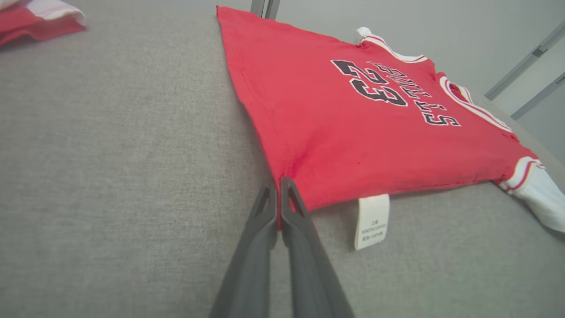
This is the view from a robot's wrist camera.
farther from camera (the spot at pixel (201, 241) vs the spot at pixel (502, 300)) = The spot at pixel (502, 300).
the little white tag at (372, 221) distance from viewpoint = 126 mm.
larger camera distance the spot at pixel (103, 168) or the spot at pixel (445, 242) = The spot at pixel (445, 242).
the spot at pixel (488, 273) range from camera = 165 mm.
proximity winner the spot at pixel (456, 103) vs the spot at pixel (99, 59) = The spot at pixel (99, 59).
